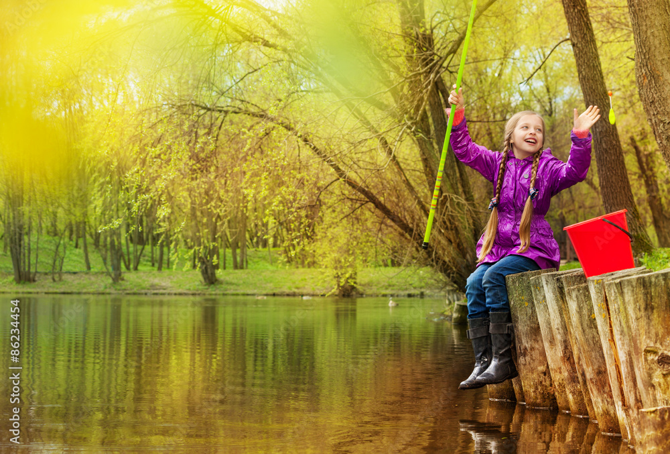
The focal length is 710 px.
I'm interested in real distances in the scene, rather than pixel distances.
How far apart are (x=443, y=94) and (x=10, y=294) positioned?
20487mm

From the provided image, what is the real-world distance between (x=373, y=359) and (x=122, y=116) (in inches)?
235

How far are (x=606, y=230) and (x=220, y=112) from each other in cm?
925

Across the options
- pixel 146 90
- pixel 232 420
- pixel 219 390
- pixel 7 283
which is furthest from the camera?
pixel 7 283

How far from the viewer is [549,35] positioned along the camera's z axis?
54.4 ft

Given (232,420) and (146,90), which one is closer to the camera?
(232,420)

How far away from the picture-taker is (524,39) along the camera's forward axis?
51.5 ft

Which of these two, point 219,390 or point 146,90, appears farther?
point 146,90

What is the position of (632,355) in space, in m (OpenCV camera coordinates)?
(1.47, 0.63, 3.52)

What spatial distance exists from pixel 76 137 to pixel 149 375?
10.5 feet

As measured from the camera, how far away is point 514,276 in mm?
4859

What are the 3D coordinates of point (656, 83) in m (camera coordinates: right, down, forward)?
(2.74, -1.22, 6.07)

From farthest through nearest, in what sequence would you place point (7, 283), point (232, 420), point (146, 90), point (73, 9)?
point (7, 283) → point (146, 90) → point (73, 9) → point (232, 420)

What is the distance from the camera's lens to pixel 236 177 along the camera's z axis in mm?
12023

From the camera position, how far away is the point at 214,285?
30984mm

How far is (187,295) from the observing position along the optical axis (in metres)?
28.2

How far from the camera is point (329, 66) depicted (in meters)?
10.7

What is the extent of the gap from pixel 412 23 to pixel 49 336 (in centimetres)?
705

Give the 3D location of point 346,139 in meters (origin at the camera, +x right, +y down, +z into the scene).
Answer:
(0.16, -1.29, 10.52)

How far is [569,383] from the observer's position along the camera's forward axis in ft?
15.6

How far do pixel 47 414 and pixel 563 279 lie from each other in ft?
11.1

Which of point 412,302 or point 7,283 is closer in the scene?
point 412,302

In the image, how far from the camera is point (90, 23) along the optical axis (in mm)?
9094
